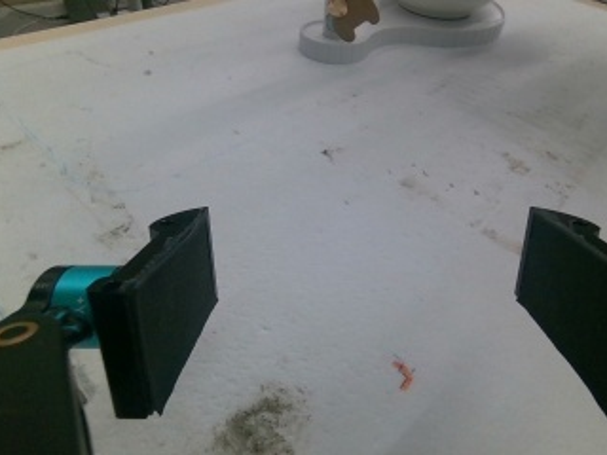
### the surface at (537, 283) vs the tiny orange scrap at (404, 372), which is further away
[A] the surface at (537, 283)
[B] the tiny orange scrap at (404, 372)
B

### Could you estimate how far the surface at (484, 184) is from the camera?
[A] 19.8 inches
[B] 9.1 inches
B

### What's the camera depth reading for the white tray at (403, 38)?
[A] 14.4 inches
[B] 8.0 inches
A

